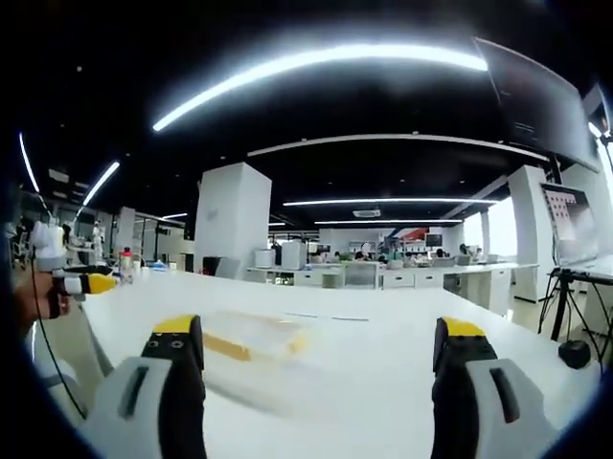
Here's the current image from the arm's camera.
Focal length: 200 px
depth from camera for the point at x=440, y=189
[a] 4.1 metres
[b] 8.3 metres
a
Depth of the point at x=249, y=355 from the viewer?
[a] 0.4 metres
[b] 0.1 metres
[c] 0.2 metres
c
I want to know how far the point at x=464, y=163 is from the camera.
[a] 1.8 metres
[b] 4.7 metres
[c] 2.9 metres
c
Checking: how far is the point at x=249, y=355 from the point at x=276, y=71?
[a] 2.0 metres
[b] 13.7 metres
[c] 7.2 metres
[d] 3.8 metres
a
Would the point at x=424, y=195 be farther from the viewpoint than the point at x=276, y=71?
[a] No
[b] Yes
b
Does the gap between the lens and the point at x=261, y=292 exceed 0.41 metres?
[a] Yes
[b] No
a
Estimate, in the real 3D scene, the distance from the point at x=440, y=189 to the point at x=424, y=195.
[a] 0.3 metres
[b] 0.5 metres
[c] 0.2 metres
b
Give an estimate of the distance between the point at x=238, y=121 and the point at x=464, y=163.
[a] 2.5 metres
[b] 9.6 metres
[c] 6.1 metres
[d] 3.9 metres
d
